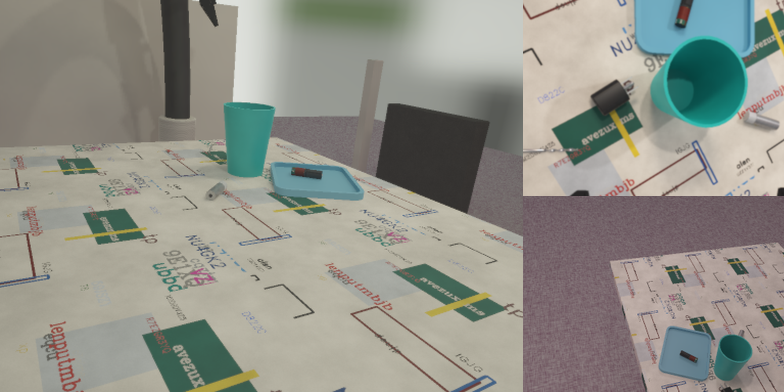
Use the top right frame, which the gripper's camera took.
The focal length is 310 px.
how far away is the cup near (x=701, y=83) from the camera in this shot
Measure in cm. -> Roughly 36.8 cm.
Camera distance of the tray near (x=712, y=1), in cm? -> It's roughly 40.3 cm from the lens.
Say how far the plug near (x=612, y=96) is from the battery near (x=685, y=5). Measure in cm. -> Somewhere around 14.1 cm.
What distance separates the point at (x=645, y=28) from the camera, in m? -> It's 0.381 m away.
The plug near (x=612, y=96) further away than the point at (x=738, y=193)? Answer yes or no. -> no
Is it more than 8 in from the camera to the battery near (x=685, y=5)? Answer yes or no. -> yes
